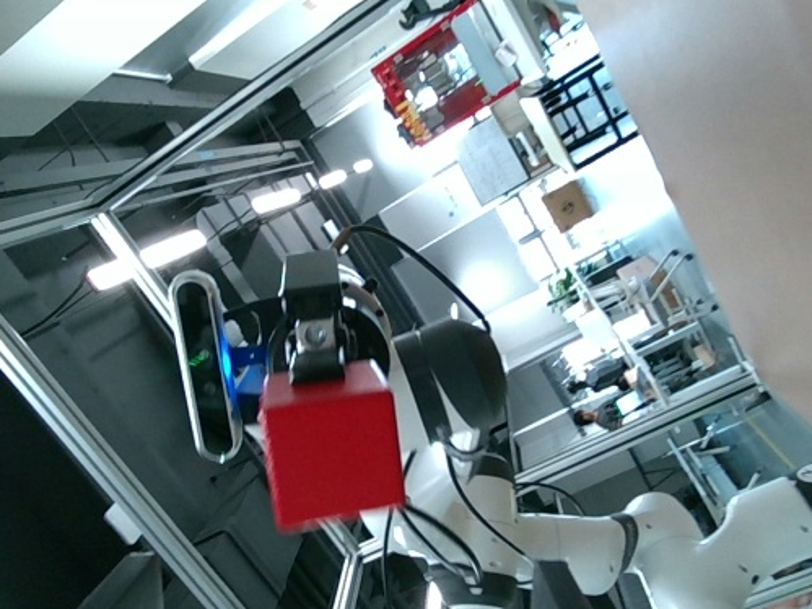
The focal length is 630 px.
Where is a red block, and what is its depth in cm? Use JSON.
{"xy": [331, 430], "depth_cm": 25.1}
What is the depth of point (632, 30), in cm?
108.6
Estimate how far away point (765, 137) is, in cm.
79.5
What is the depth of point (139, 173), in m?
1.512
